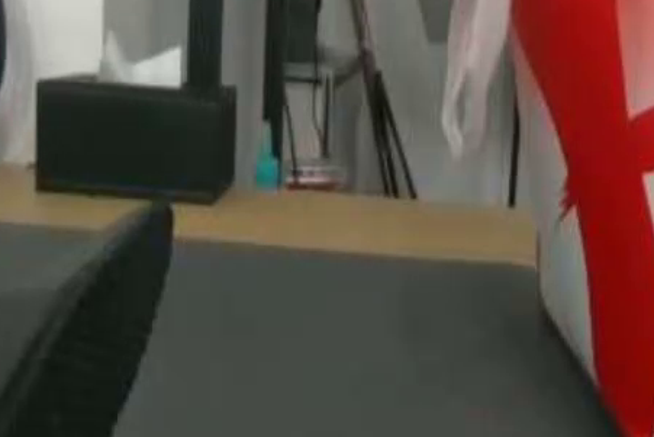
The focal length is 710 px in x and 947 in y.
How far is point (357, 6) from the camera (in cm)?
300.7
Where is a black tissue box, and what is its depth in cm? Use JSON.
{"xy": [113, 138], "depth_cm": 79.0}
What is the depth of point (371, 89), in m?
3.095
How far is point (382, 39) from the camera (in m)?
3.141
